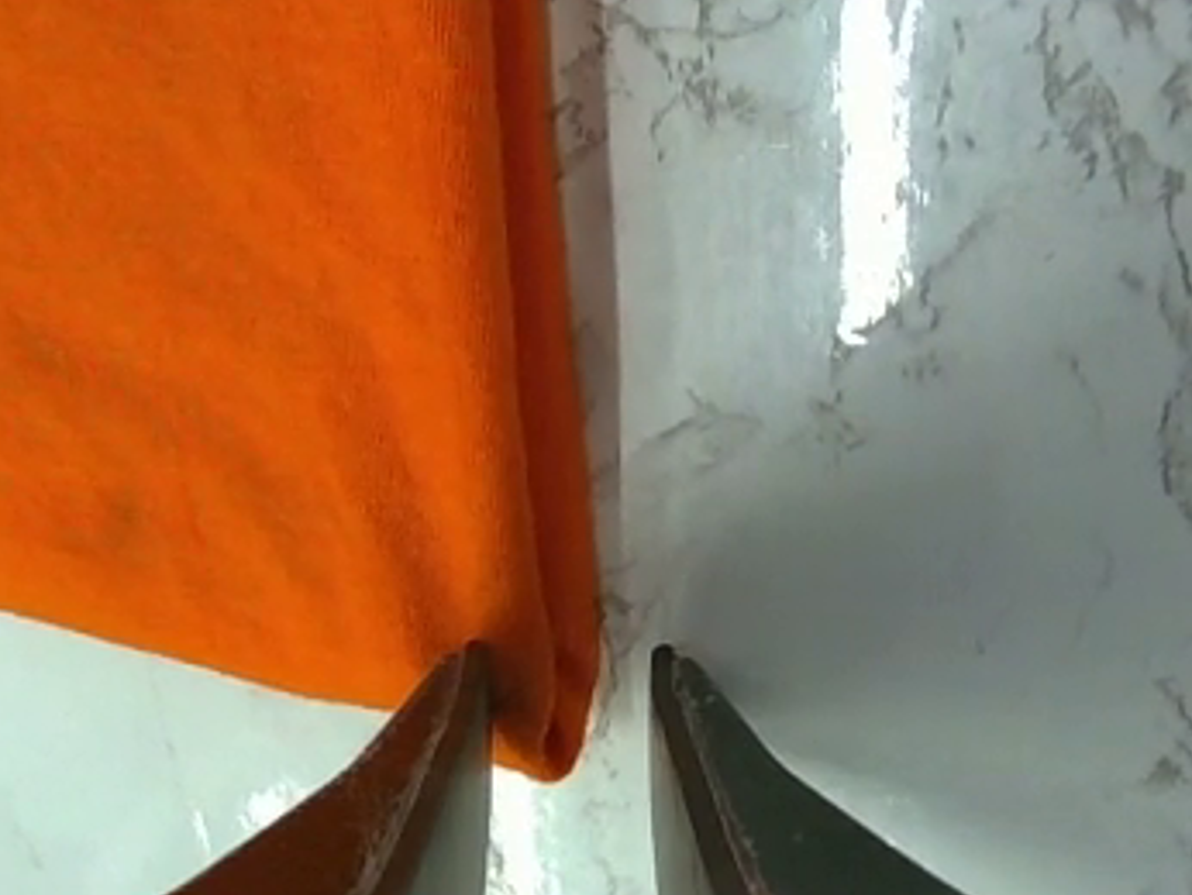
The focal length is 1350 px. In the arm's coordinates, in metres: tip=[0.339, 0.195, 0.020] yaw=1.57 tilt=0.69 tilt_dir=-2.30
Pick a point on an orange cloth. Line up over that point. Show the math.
Orange cloth: pixel (22, 153)
Where the gripper would land: (574, 685)
Gap right in the picture ≈ -0.071 m
Gap up in the picture ≈ 0.053 m
Picture right, in the arm's axes = (cos(yaw), sin(yaw)) = (cos(1.57), sin(1.57)) = (0.001, 1.000)
Picture up, in the arm's axes = (-sin(yaw), cos(yaw)) = (-1.000, 0.001)
Move = gap right × picture right + gap up × picture up = -0.071 × (0.001, 1.000) + 0.053 × (-1.000, 0.001) = (-0.053, -0.071) m
Target = tip + move = (0.339, 0.195) + (-0.053, -0.071) = (0.286, 0.124) m
Length of the move = √((-0.053)² + (-0.071)²) = 0.089 m
Lined up before the move (within 0.02 m)? 0.089 ≥ 0.02, so no
